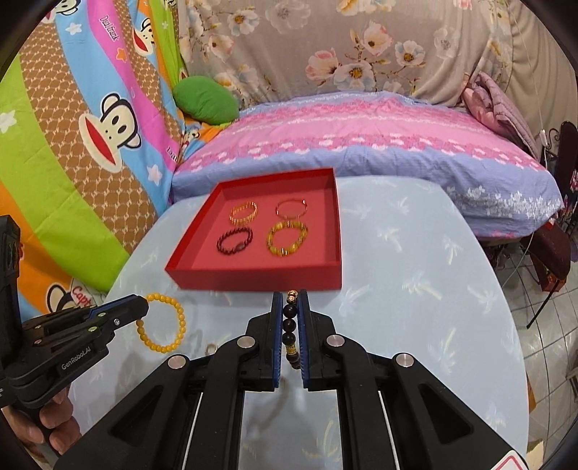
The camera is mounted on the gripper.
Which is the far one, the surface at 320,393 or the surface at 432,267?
surface at 432,267
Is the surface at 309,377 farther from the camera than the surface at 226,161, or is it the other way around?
surface at 226,161
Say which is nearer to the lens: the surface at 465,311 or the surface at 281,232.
surface at 465,311
